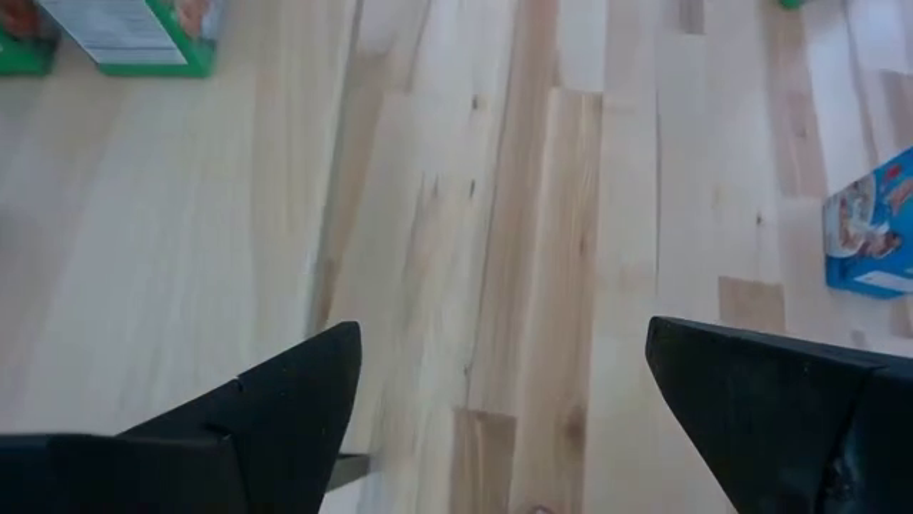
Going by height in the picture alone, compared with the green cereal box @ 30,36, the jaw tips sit lower.
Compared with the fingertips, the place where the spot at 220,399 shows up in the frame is lower.
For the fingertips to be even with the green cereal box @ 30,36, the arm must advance 4.1 in.
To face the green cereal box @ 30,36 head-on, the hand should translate 7.2 in left and 3.0 in up.
